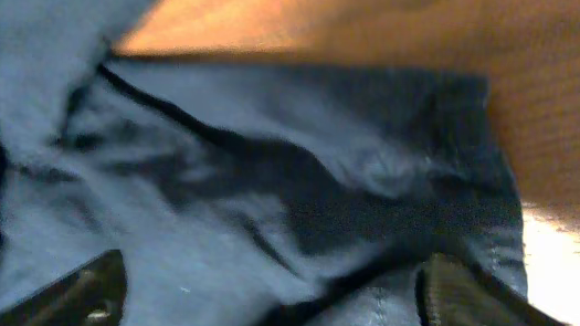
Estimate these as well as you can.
From the viewpoint of this photo, the point at (573, 28) is 99 mm away.
A straight line from the point at (224, 198) to the point at (176, 127) would be 42 mm long.
In this image, the depth of the point at (176, 127) is roughly 170 mm.
From the camera's viewpoint, the farther of the point at (202, 281) and the point at (266, 221) is the point at (202, 281).
The depth of the point at (224, 198) is 161 mm.
